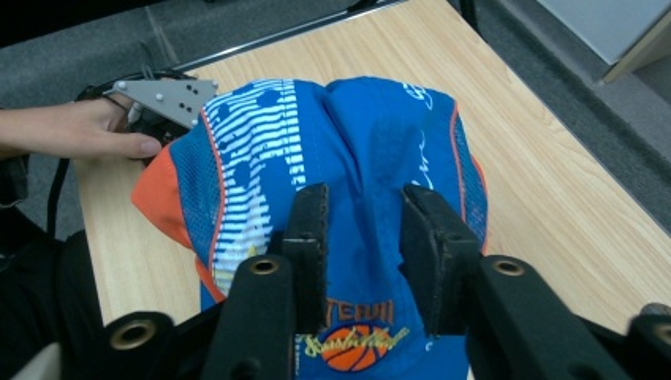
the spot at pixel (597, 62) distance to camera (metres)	1.248
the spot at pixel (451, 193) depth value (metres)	0.142
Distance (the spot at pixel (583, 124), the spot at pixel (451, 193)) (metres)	1.352
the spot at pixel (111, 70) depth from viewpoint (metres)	1.285
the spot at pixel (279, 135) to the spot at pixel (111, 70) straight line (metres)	1.471
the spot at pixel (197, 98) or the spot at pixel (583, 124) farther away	spot at pixel (583, 124)
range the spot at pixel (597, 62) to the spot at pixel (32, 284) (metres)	1.665
